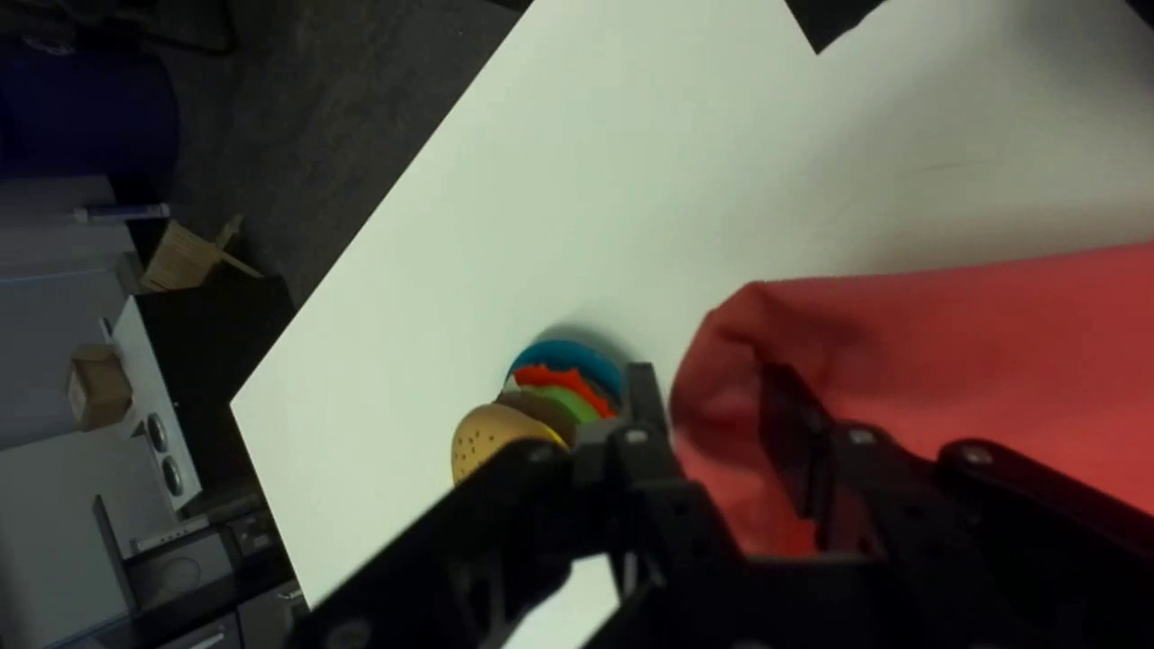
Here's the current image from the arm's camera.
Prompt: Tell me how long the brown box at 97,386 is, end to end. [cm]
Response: 29.2 centimetres

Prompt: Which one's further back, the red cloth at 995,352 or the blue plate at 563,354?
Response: The blue plate

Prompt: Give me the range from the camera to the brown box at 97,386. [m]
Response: 2.240 metres

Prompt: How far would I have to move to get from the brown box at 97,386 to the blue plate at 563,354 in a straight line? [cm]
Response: 253.3 centimetres

